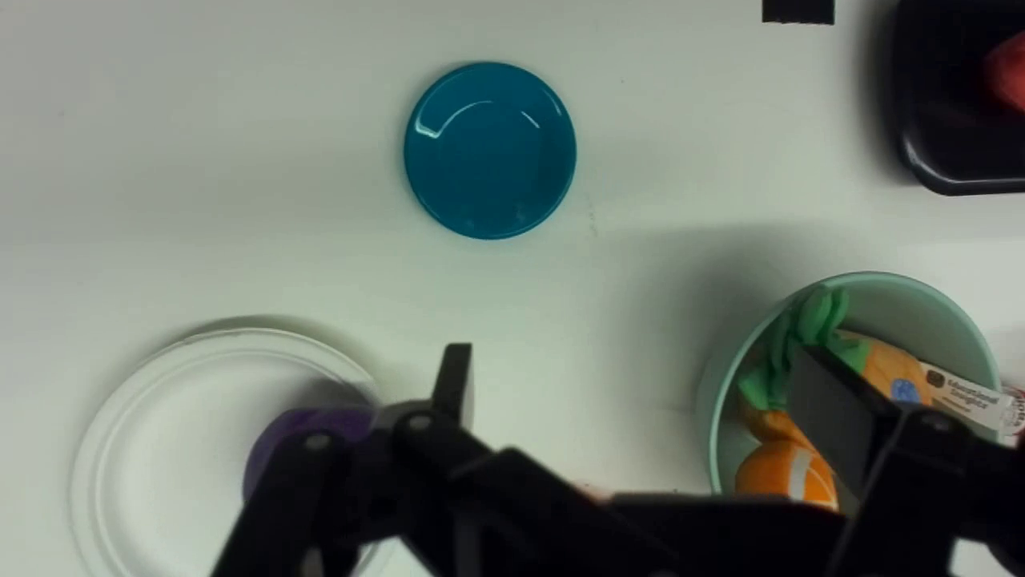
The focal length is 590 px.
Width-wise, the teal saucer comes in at 10.1 cm.
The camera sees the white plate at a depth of 32.8 cm.
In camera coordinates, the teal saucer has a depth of 34.4 cm.
